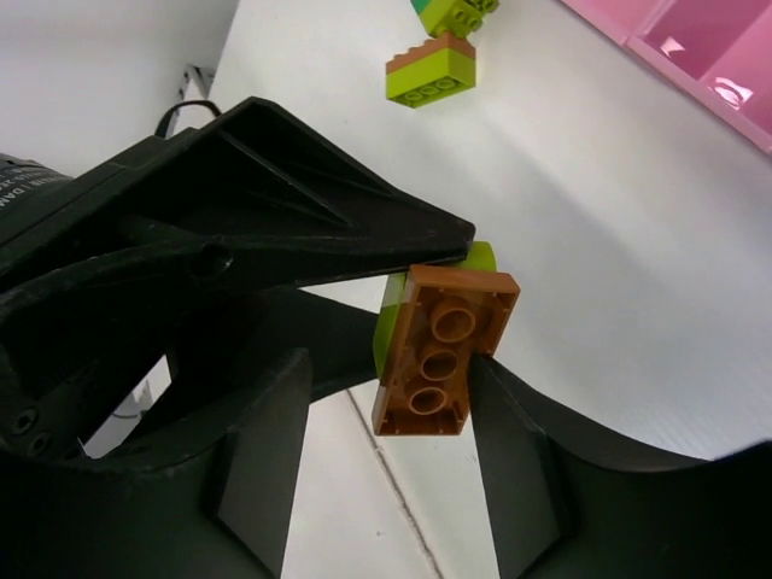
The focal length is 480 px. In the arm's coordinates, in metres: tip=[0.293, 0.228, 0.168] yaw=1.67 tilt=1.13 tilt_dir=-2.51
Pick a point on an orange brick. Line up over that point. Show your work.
Orange brick: at (440, 350)
Going straight down, the gripper lands at: (385, 364)
Offset right in the image ≈ 0.014 m
Offset up in the image ≈ 0.005 m
Image right, in the arm's axes = (cos(yaw), sin(yaw)) = (cos(1.67), sin(1.67)) = (-0.099, 0.995)
Image up, in the arm's axes = (-sin(yaw), cos(yaw)) = (-0.995, -0.099)
Move = offset right * image right + offset up * image up = 0.014 * (-0.099, 0.995) + 0.005 * (-0.995, -0.099) = (-0.006, 0.013) m
Target = tip + move = (0.293, 0.228) + (-0.006, 0.013) = (0.287, 0.241) m
Length of the move = sqrt((-0.006)^2 + 0.013^2) = 0.014 m
Lined up before the move (within 0.02 m)? 0.014 < 0.02, so yes
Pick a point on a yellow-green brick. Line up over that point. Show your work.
Yellow-green brick: at (392, 316)
Going straight down, the gripper lands at: (385, 364)
Offset right in the image ≈ -0.002 m
Offset up in the image ≈ 0.014 m
Image right, in the arm's axes = (cos(yaw), sin(yaw)) = (cos(1.67), sin(1.67)) = (-0.099, 0.995)
Image up, in the arm's axes = (-sin(yaw), cos(yaw)) = (-0.995, -0.099)
Move = offset right * image right + offset up * image up = -0.002 * (-0.099, 0.995) + 0.014 * (-0.995, -0.099) = (-0.014, -0.003) m
Target = tip + move = (0.293, 0.228) + (-0.014, -0.003) = (0.279, 0.225) m
Length of the move = sqrt((-0.014)^2 + (-0.003)^2) = 0.014 m
Lined up before the move (within 0.02 m)? 0.014 < 0.02, so yes
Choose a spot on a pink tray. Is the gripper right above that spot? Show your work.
Pink tray: at (712, 48)
Going straight down, the gripper lands at: (385, 364)
Offset right in the image ≈ 0.057 m
Offset up in the image ≈ 0.139 m
Image right, in the arm's axes = (cos(yaw), sin(yaw)) = (cos(1.67), sin(1.67)) = (-0.099, 0.995)
Image up, in the arm's axes = (-sin(yaw), cos(yaw)) = (-0.995, -0.099)
Move = offset right * image right + offset up * image up = 0.057 * (-0.099, 0.995) + 0.139 * (-0.995, -0.099) = (-0.144, 0.043) m
Target = tip + move = (0.293, 0.228) + (-0.144, 0.043) = (0.149, 0.271) m
Length of the move = sqrt((-0.144)^2 + 0.043^2) = 0.150 m
Lined up (within 0.02 m)? 0.150 >= 0.02, so no
